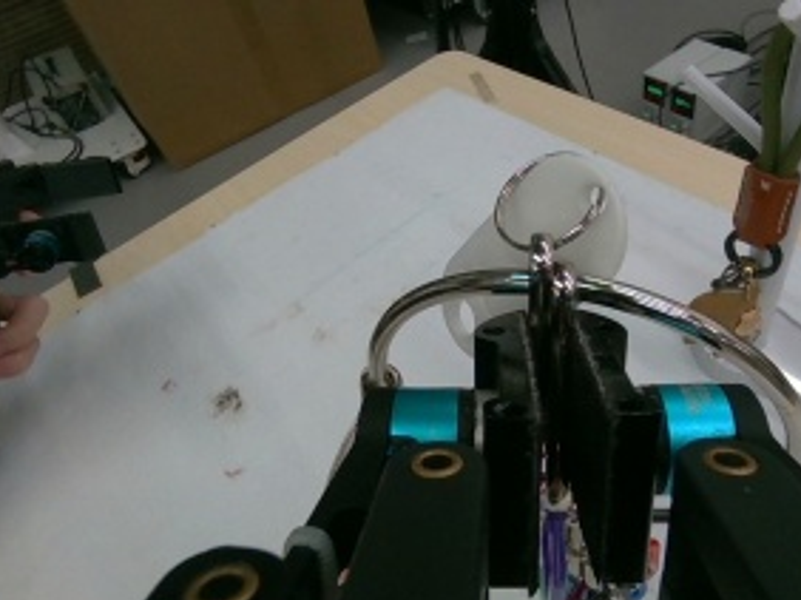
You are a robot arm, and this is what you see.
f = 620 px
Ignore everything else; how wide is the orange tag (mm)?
19 millimetres
